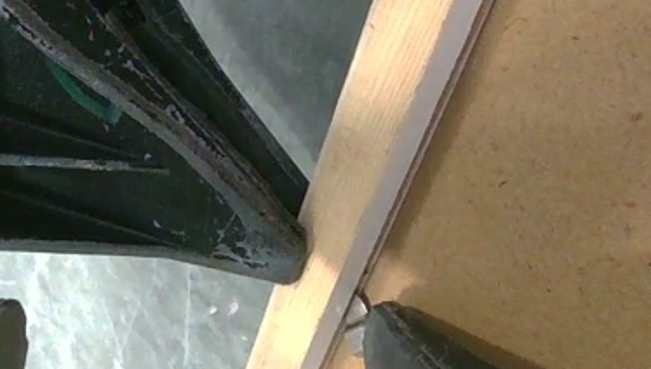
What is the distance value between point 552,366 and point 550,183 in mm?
30

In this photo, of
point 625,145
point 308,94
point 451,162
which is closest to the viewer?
point 625,145

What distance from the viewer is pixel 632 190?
0.111 m

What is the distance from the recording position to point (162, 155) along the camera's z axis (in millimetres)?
144

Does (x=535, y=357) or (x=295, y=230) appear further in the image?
(x=295, y=230)

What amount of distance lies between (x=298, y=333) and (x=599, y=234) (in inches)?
2.82

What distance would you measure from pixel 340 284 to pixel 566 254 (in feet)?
0.155

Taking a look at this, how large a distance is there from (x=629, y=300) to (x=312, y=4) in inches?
3.67

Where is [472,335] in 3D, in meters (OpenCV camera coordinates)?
(0.026, 0.027, 0.138)

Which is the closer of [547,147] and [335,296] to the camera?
[547,147]

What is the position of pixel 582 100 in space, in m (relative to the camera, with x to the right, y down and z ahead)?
(0.036, -0.012, 0.114)

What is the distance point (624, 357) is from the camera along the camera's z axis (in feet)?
0.382

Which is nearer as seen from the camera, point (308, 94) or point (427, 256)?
point (427, 256)

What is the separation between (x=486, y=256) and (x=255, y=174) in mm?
47

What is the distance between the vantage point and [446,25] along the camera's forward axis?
12.0cm

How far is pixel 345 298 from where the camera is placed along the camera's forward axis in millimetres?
157

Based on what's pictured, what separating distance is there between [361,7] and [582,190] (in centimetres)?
6.5

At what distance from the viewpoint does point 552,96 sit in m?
0.118

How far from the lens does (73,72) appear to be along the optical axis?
0.126 metres

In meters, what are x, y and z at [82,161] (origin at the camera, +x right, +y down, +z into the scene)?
(-0.048, -0.005, 0.143)

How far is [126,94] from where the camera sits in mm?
130

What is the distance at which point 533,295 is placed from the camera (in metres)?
0.127

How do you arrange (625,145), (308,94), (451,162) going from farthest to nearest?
1. (308,94)
2. (451,162)
3. (625,145)
